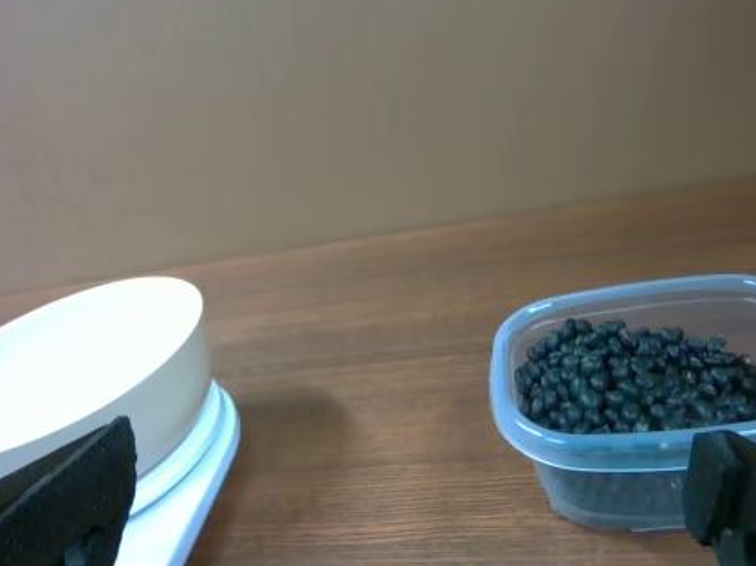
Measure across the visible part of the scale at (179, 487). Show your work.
True size ≈ 3.7 cm
Edges: (154, 468), (214, 497)
Size in the image = √((214 − 154)² + (497 − 468)²) = 67 px
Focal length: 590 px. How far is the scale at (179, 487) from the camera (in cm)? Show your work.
Depth = focal length × true size ÷ size in the image = 590 × 3.7 ÷ 67 = 32.6 cm
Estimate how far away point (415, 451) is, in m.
0.348
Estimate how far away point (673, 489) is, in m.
0.243
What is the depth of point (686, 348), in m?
0.295
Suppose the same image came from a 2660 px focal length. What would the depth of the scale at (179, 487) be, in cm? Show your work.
Depth = focal length × true size ÷ size in the image = 2660 × 3.7 ÷ 67 = 146.9 cm
